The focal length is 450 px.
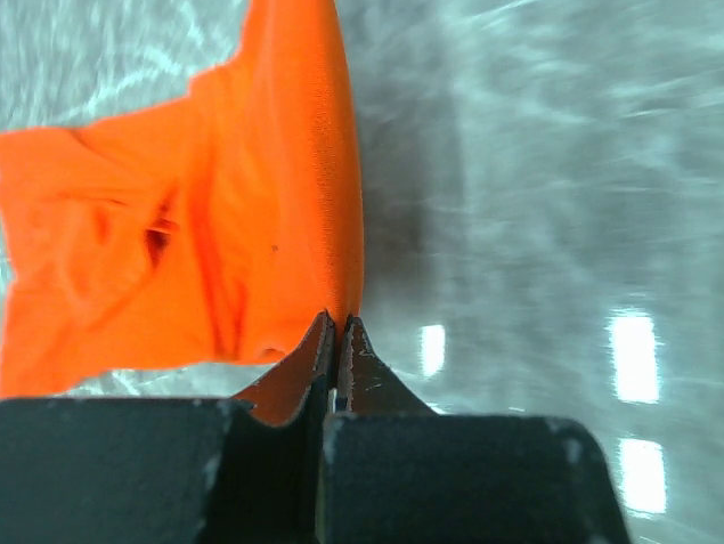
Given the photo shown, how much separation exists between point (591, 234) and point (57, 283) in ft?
1.255

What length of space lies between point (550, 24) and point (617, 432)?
0.232m

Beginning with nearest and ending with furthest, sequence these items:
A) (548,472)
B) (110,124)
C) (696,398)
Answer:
1. (548,472)
2. (696,398)
3. (110,124)

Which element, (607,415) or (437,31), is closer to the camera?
(607,415)

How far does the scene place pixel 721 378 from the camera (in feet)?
0.733

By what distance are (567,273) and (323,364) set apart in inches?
7.58

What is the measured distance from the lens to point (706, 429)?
0.224 metres

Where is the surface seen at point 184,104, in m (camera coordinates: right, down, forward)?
(-0.131, -0.123, 0.326)

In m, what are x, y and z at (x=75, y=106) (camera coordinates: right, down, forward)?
(-0.243, -0.140, 0.375)

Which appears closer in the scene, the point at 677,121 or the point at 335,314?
the point at 335,314

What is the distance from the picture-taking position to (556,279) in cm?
25.0

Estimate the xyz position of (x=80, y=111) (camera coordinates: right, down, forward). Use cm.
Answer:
(-23.8, -13.6, 37.3)

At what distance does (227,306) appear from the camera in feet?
0.998

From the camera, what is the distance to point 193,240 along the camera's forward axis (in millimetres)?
307

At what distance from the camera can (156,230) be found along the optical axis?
0.322 metres

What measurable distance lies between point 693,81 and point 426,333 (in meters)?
0.197

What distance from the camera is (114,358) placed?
1.081 feet

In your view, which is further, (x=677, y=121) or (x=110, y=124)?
(x=110, y=124)

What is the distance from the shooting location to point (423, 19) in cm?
28.2

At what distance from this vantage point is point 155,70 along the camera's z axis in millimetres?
349

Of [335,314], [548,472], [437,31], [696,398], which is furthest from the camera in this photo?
[437,31]

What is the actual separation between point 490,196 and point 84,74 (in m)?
0.352

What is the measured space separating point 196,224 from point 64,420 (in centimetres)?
29.5
